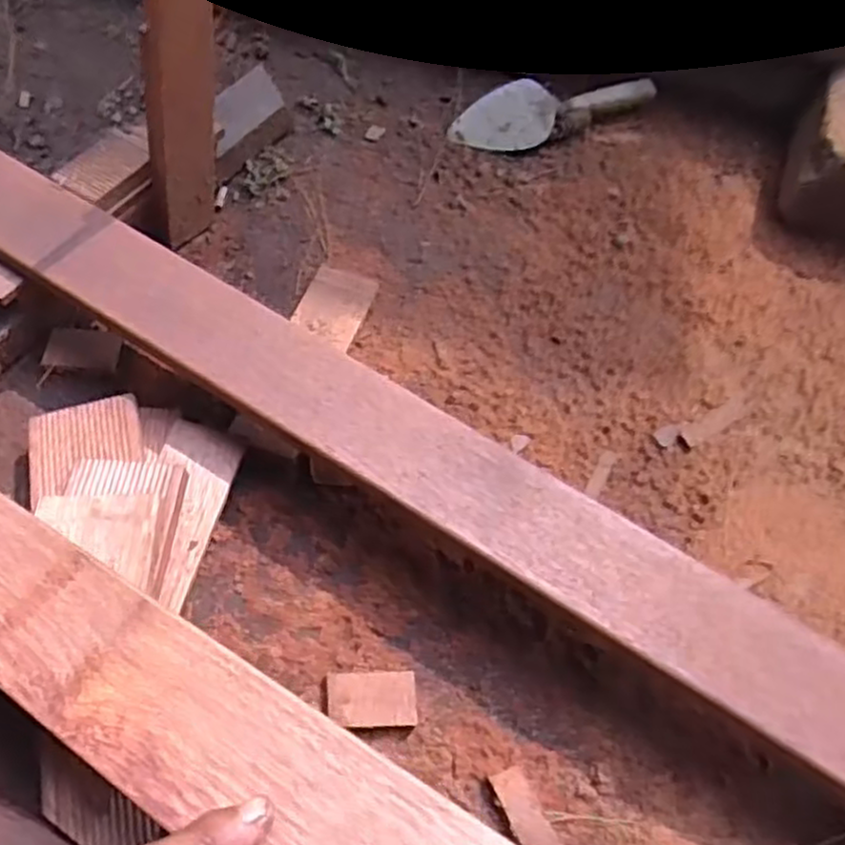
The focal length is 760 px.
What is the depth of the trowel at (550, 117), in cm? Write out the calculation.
Edge pixels: (472, 148), (650, 78)
Real size ≈ 23.0 cm
Size in pixels = √((650 − 472)² + (148 − 78)²) = 191 px
Distance from the camera = focal length × real size ÷ size in pixels = 760 × 23.0 ÷ 191 = 91.5 cm
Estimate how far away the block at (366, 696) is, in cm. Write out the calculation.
Edge pixels: (325, 701), (417, 698)
Real size ≈ 6.7 cm
Size in pixels = √((417 − 325)² + (701 − 698)²) = 92 px
Distance from the camera = focal length × real size ÷ size in pixels = 760 × 6.7 ÷ 92 = 55.3 cm
